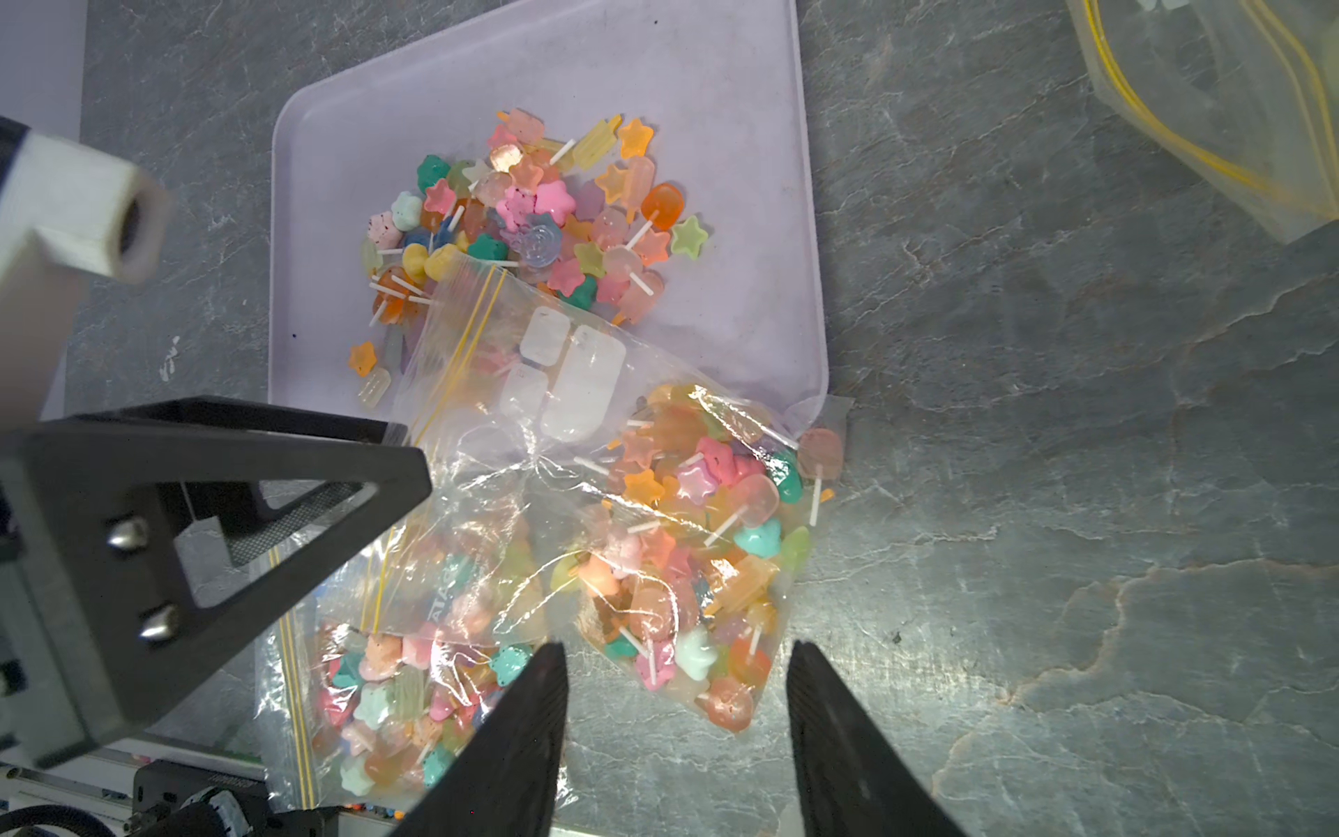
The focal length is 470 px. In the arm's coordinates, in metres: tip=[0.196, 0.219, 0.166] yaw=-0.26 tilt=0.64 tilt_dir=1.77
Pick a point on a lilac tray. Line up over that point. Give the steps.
Lilac tray: at (761, 109)
Going straight down, the gripper lands at: (761, 552)
Gap right in the picture ≈ 0.001 m
Gap up in the picture ≈ 0.222 m
Picture right, in the arm's axes = (cos(yaw), sin(yaw)) = (cos(-0.26), sin(-0.26)) = (0.966, -0.257)
Picture up, in the arm's axes = (-sin(yaw), cos(yaw)) = (0.257, 0.966)
Move = gap right · picture right + gap up · picture up = 0.001 · (0.966, -0.257) + 0.222 · (0.257, 0.966) = (0.058, 0.214) m
New position = tip + move = (0.196, 0.219) + (0.058, 0.214) = (0.254, 0.433) m
Distance to move = √(0.058² + 0.214²) = 0.222 m
Lined up already (within 0.02 m)? 0.222 ≥ 0.02, so no
